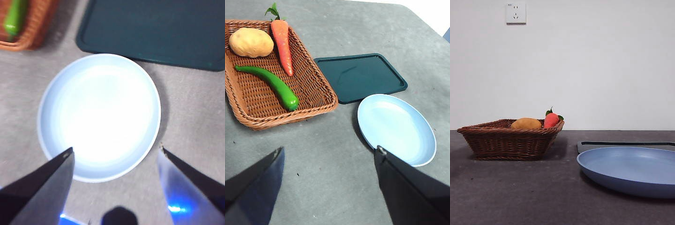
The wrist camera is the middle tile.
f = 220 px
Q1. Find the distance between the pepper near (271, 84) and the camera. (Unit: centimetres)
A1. 44.8

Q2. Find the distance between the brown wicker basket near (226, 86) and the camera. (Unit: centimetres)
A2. 36.8

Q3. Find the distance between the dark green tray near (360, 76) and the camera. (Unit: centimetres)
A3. 61.7

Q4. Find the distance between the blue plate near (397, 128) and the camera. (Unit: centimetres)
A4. 53.4

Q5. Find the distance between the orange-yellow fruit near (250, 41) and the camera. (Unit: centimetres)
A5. 46.6

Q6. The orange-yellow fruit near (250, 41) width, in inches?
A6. 2.4

